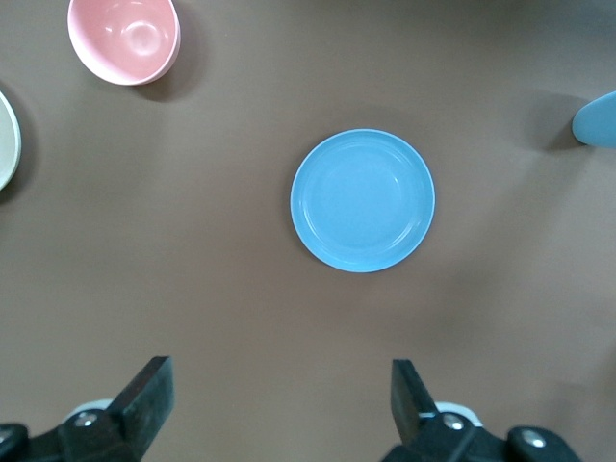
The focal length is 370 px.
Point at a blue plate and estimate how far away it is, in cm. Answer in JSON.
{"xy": [362, 200], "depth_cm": 53.3}
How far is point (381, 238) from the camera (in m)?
0.541
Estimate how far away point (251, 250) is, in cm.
55.4
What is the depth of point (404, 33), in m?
0.499
